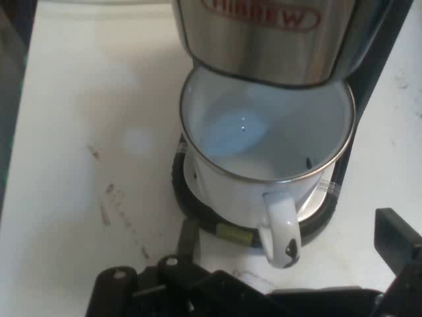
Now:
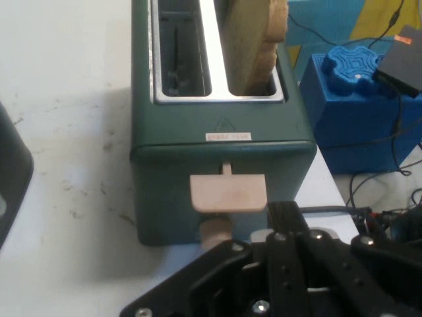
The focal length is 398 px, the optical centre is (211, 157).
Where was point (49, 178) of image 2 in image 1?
hidden
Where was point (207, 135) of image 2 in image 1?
out of view
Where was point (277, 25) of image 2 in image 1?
out of view
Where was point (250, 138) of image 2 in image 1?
out of view
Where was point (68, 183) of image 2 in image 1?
[402, 80]
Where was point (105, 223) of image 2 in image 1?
out of view
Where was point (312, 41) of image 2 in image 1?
out of view
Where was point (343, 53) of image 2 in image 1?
out of view
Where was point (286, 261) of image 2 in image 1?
on the gripper
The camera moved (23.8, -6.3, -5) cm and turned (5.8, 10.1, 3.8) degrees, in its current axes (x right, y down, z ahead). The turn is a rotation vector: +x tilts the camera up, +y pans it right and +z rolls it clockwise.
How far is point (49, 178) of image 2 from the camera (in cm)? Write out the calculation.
Match in image 1: hidden, so can't triangulate
Depth ≈ 41.0 cm
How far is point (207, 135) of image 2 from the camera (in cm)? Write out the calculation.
Match in image 1: out of view, so can't triangulate
Depth ≈ 26.6 cm
